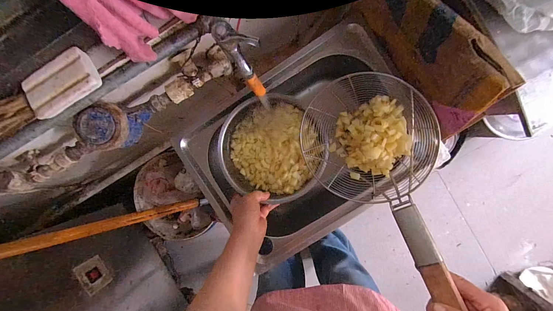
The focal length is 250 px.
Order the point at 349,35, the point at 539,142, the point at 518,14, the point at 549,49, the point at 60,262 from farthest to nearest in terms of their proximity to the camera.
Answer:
the point at 539,142
the point at 60,262
the point at 349,35
the point at 549,49
the point at 518,14

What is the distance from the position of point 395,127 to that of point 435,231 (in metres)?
1.043

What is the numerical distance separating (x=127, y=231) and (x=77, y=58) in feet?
2.172

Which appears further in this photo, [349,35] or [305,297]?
[305,297]

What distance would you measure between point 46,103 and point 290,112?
400 mm

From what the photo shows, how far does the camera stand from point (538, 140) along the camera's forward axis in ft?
3.668

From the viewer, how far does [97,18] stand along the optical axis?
29.2 cm

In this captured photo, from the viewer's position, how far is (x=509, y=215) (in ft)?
3.833

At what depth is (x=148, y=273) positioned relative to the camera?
0.842 m

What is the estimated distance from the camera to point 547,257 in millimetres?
1167

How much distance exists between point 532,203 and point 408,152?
1.243 meters

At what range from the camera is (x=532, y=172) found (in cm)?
115.0

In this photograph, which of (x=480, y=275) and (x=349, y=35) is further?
(x=480, y=275)

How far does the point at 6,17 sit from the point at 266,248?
0.550m

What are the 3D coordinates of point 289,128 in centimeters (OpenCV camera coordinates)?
(2.7, -5.6, 53.2)

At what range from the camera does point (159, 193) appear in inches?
34.32

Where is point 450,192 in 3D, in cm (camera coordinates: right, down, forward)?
(79.2, 17.1, 115.3)

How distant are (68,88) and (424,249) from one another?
56.1 cm

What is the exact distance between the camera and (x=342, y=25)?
1.623 feet

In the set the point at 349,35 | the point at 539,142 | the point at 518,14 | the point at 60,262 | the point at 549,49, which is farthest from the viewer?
the point at 539,142

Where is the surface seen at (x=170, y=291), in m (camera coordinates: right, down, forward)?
(-0.362, 0.464, 0.864)

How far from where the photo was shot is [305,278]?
0.942 metres

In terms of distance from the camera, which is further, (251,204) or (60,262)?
(60,262)
